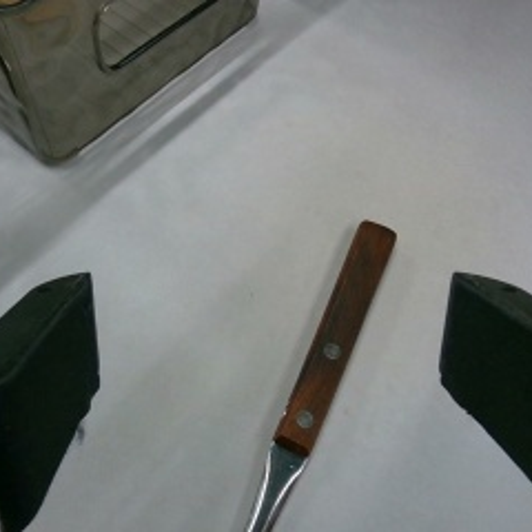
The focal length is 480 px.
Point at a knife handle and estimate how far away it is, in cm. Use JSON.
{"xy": [375, 238], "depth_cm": 19.8}
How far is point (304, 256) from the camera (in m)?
0.202
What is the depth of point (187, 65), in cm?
24.0
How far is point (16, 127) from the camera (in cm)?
19.9
